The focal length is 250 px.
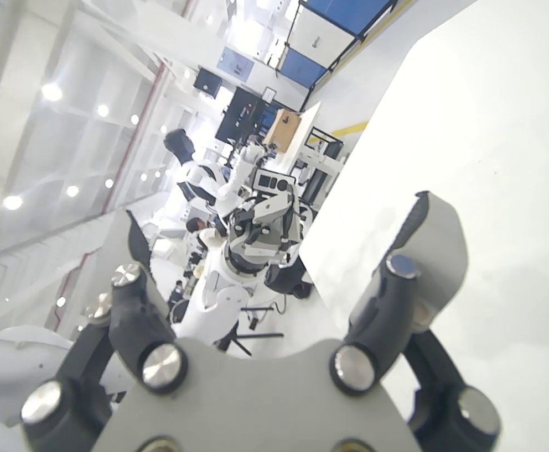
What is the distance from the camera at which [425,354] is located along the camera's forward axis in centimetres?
8.4

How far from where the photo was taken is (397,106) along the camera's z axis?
48.3cm

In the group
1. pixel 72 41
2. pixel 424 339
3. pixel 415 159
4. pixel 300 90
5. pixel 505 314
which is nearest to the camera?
pixel 424 339

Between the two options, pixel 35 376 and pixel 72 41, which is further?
pixel 72 41

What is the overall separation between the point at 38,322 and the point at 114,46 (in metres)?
4.674

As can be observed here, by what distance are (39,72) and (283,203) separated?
3.631m

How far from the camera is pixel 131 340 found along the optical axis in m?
0.072

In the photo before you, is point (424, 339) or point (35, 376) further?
point (35, 376)

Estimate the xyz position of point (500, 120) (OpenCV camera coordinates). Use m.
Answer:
(0.255, -0.120, 0.256)

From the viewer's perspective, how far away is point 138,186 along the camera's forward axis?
5.231 m

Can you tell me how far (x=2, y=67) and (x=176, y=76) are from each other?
2.649 meters

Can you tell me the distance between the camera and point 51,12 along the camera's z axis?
225.0 centimetres

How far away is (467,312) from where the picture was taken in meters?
0.236

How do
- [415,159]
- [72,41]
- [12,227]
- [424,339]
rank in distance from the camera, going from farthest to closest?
[12,227] > [72,41] > [415,159] > [424,339]

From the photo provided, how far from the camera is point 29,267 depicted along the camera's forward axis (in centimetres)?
375.2

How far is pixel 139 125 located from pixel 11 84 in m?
2.229

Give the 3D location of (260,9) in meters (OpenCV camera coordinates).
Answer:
(-0.289, -4.446, 4.445)

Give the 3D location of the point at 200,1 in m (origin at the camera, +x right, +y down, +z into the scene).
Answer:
(-1.277, -3.881, 3.760)

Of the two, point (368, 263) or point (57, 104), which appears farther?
point (57, 104)

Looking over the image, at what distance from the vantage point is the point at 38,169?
130.30 inches

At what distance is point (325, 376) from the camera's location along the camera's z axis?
0.067m

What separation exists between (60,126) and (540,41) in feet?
14.954

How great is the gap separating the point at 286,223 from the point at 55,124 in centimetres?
432.4
